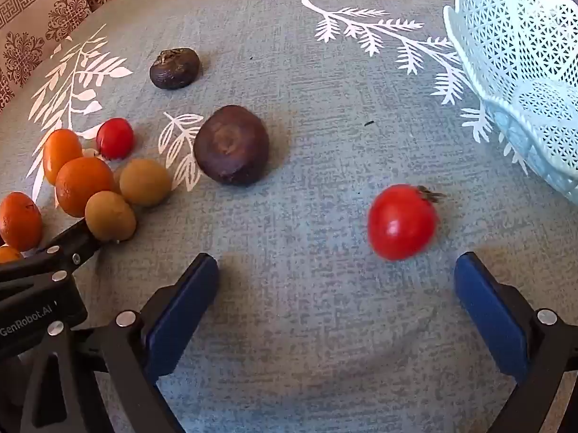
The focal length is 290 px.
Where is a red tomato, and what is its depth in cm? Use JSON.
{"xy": [401, 222], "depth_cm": 9.7}
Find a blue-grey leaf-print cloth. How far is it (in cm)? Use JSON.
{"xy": [317, 92], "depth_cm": 17.6}
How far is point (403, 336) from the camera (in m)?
0.091
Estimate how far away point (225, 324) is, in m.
0.096
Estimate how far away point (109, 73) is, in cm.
22.5
